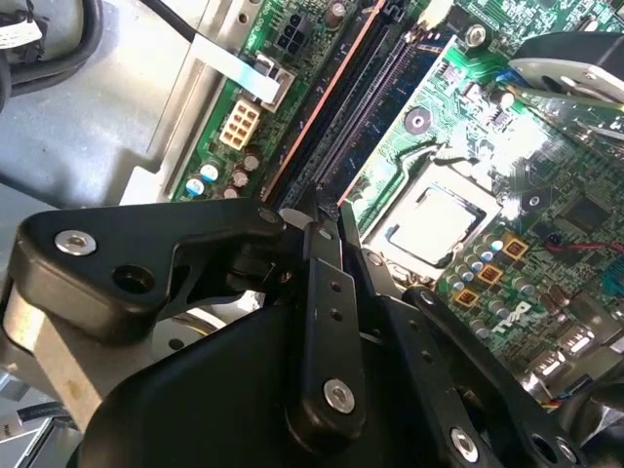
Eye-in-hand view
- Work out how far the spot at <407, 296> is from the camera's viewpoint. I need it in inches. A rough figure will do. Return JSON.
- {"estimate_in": 5}
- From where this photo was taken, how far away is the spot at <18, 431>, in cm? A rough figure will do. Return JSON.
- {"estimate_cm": 12}
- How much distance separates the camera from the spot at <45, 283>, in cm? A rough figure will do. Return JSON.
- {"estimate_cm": 6}
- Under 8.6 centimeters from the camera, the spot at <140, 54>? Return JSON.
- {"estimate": false}
